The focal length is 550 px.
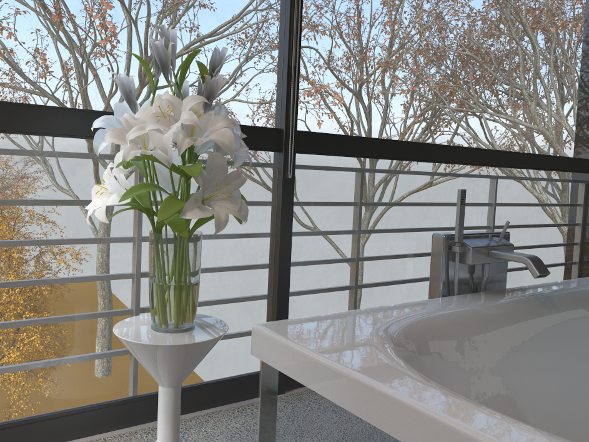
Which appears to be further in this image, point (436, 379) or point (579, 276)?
point (579, 276)

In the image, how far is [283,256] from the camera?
7.31 ft

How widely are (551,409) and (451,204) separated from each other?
387 centimetres

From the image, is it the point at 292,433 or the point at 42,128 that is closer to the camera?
the point at 42,128

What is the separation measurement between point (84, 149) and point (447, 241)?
2.29 meters

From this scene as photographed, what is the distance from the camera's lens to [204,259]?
11.1 feet

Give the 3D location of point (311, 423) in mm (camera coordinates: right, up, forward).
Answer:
(64, -740, 2045)

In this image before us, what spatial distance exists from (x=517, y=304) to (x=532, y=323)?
0.08 meters

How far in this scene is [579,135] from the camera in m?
6.96

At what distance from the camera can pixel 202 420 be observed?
2027 millimetres

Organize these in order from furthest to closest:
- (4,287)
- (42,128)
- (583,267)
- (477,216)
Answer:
(583,267), (4,287), (477,216), (42,128)

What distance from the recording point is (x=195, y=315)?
1512 millimetres

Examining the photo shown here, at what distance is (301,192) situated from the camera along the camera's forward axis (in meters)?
3.55

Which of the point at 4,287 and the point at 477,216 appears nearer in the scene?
the point at 477,216

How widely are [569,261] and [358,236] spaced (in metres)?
3.26

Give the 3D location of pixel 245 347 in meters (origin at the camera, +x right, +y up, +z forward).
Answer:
(-0.30, -0.76, 3.37)

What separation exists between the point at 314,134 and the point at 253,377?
3.33 ft

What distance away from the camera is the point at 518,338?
73.4 inches

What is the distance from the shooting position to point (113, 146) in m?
13.8

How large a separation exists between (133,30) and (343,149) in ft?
6.16

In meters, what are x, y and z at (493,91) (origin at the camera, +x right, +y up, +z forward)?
(5.92, 3.86, 16.47)

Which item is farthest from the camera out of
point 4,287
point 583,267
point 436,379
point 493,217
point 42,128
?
point 583,267

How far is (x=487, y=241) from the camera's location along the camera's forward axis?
82.2 inches
